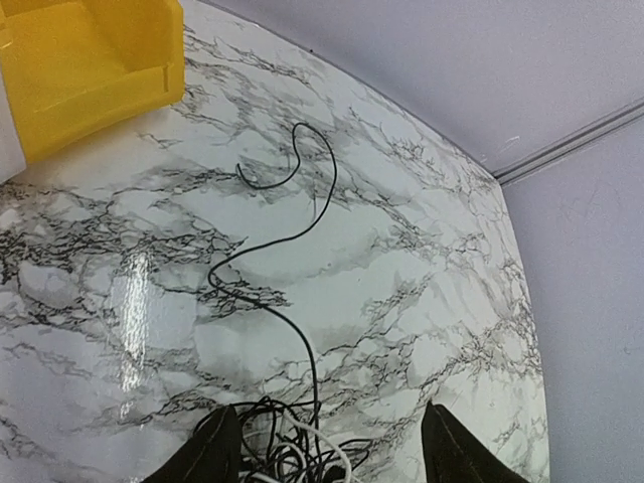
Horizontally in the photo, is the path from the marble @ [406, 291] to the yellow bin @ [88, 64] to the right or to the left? left
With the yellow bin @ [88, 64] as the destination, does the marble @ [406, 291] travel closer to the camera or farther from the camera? closer
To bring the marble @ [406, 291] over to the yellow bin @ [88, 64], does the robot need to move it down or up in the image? up
